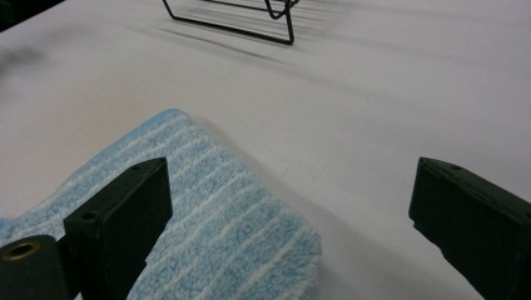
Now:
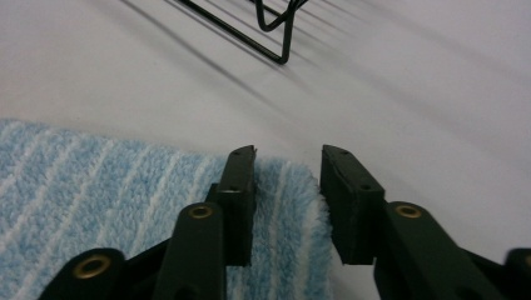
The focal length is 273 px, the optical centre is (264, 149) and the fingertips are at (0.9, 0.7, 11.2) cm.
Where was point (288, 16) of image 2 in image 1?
[285, 10]
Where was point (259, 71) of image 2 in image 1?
[278, 51]
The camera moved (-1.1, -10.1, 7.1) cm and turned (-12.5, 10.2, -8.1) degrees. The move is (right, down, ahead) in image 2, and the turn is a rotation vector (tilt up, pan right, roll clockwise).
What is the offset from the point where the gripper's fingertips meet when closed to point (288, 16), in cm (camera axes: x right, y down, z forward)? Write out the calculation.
Match in image 1: (285, 10)
Lens distortion: small
Corrected for the turn = (285, 10) rotated by (12.5, -10.2, 8.1) degrees = (263, -73)
Disparity in y = -73 − 16 = -89 px
Pixels from centre = -73 − 149 = -222 px
Depth = (focal length × move down − pixels from centre × move ahead) / disparity = (273 × (-10.1) − (-222) × 7.1) / (-89) = (-2757.3 − (-1576.2)) / (-89) = -1181.1 / (-89) = 13.3 cm
Right of the camera = (x − centre x) × depth / focal length = (288 − 264) × 13.3 / 273 = 1.2 cm
Down from the camera = (y − centre y) × depth / focal length = (16 − 149) × 13.3 / 273 = -6.5 cm
Offset = (right, down, depth) − fingertips = (1.2, -6.5, 13.3) − (0.9, 0.7, 11.2) = (0.3, -7.2, 2.1) cm
Would closing now pinch that exact spot? no
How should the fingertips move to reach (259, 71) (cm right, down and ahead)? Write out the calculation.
Match in image 1: (278, 51)
Lens distortion: small
Corrected for the turn = (278, 51) rotated by (12.5, -10.2, 8.1) degrees = (248, -24)
Disparity in y = -24 − 71 = -95 px
Pixels from centre = -24 − 149 = -173 px
Depth = (focal length × move down − pixels from centre × move ahead) / disparity = (273 × (-10.1) − (-173) × 7.1) / (-95) = (-2757.3 − (-1228.3)) / (-95) = -1529 / (-95) = 16.1 cm
Right of the camera = (x − centre x) × depth / focal length = (259 − 264) × 16.1 / 273 = -0.3 cm
Down from the camera = (y − centre y) × depth / focal length = (71 − 149) × 16.1 / 273 = -4.6 cm
Offset = (right, down, depth) − fingertips = (-0.3, -4.6, 16.1) − (0.9, 0.7, 11.2) = (-1.2, -5.3, 4.9) cm
Would closing now pinch that exact spot? no
